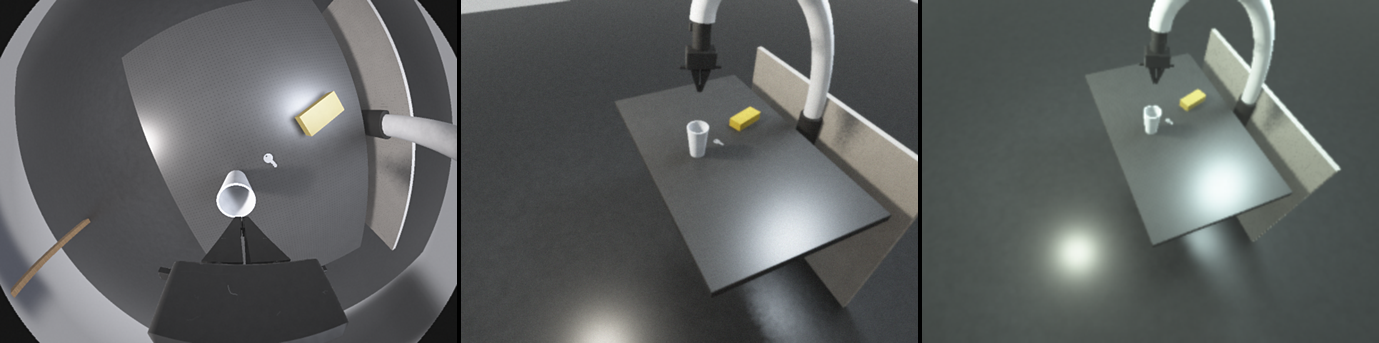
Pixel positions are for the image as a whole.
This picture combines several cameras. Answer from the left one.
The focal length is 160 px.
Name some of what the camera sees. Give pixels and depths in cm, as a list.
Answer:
- key (269, 159): 35.8 cm
- cup (236, 195): 35.3 cm
- block (319, 114): 29.2 cm

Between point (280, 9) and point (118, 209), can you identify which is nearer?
point (280, 9)

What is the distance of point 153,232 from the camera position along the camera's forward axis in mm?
1347

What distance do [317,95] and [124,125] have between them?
4.273 ft

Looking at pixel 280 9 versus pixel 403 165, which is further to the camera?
pixel 403 165

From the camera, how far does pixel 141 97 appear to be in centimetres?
32.8

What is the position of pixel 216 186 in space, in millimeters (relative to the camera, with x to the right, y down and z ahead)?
(-29, 38, 388)

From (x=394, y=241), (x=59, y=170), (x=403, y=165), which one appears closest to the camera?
(x=403, y=165)

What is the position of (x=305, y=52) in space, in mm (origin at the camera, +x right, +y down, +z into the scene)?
(185, -287, 275)

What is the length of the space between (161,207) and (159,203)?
0.042 meters

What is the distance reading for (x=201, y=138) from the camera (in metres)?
0.354

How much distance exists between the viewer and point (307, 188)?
378 millimetres

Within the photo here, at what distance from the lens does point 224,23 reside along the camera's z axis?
26.4 cm

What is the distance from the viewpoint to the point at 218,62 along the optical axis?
0.299 m

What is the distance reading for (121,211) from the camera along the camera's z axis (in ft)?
4.295

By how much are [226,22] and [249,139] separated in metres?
0.308

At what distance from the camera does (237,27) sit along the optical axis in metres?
0.267

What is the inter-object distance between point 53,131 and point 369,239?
4258 mm
